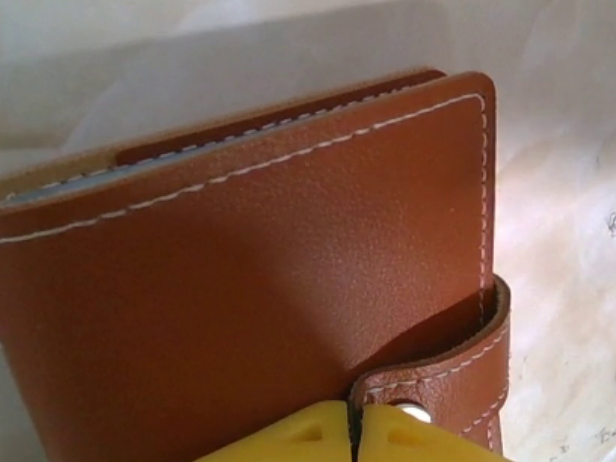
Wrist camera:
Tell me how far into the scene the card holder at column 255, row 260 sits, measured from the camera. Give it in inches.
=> 3.0
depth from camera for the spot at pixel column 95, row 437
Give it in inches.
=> 2.9
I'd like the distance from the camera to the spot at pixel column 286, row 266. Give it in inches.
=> 3.1
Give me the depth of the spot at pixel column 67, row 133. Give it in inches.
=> 3.0
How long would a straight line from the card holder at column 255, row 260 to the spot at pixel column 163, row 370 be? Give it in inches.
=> 0.7
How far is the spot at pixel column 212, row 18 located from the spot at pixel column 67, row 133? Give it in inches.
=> 1.0
